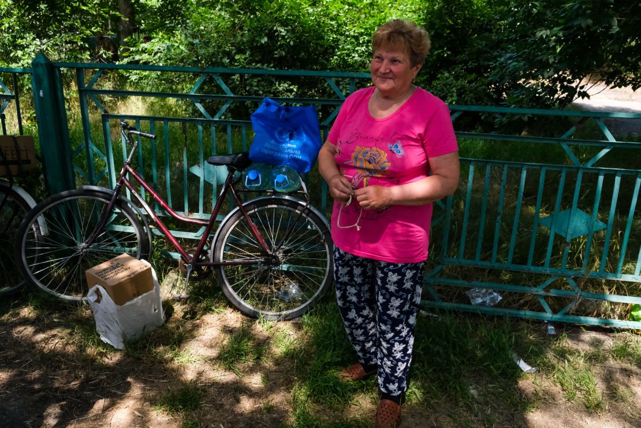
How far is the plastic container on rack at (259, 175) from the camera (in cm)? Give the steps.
Edge pixels: (242, 177), (271, 177)
Physical span ≈ 20.0 cm
Span in the image = 271 - 242 = 29 px
Focal length ≈ 520 px
Distance = focal length × physical span / span in the image = 520 × 20.0 / 29 = 358.6 cm
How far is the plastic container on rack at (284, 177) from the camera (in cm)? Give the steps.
Edge pixels: (271, 179), (301, 179)
Physical span ≈ 20.2 cm
Span in the image = 301 - 271 = 30 px
Distance = focal length × physical span / span in the image = 520 × 20.2 / 30 = 350.1 cm
